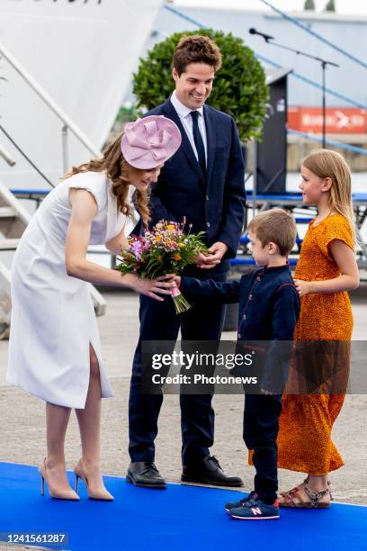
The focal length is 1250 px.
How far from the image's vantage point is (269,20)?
107ft

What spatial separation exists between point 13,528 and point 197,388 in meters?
1.17

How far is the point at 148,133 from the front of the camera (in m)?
4.76

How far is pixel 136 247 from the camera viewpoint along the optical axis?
15.3ft

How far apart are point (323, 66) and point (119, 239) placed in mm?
9786

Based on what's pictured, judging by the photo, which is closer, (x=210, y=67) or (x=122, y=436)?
(x=210, y=67)

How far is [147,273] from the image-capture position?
4652mm

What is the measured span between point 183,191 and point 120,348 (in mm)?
3913

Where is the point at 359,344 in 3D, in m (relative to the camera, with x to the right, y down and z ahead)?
(1.30, 0.51, 9.29)

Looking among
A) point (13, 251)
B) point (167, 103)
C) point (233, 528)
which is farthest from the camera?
point (13, 251)

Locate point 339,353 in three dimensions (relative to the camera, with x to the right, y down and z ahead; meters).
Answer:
(0.62, 0.31, 4.96)

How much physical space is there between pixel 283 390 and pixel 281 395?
24 millimetres

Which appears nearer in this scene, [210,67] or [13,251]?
[210,67]

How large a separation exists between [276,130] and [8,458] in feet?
30.8

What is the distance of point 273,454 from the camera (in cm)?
467

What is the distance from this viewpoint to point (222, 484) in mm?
5246

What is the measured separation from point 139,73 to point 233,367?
26.5ft

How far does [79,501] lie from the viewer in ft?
16.0

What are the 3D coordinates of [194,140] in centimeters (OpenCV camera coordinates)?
(5, -58, 533)

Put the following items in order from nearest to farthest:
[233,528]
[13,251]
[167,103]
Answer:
[233,528] < [167,103] < [13,251]

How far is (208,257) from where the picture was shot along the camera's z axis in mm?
4992

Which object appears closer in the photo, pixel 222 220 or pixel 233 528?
pixel 233 528

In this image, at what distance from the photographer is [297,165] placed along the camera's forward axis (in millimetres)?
52281
